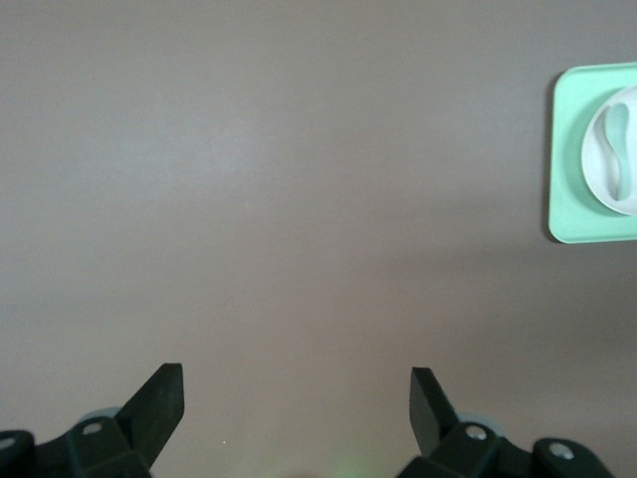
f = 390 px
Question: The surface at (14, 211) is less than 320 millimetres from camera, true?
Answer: No.

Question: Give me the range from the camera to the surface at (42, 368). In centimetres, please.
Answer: Roughly 67.1 centimetres.

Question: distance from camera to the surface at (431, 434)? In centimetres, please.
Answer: Roughly 12.1 centimetres.

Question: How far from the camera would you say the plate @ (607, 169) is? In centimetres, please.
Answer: Roughly 58.7 centimetres.

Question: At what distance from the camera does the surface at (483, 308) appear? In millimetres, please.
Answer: Roughly 642 millimetres.

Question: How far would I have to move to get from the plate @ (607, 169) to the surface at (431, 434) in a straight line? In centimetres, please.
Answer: Roughly 64.1 centimetres.

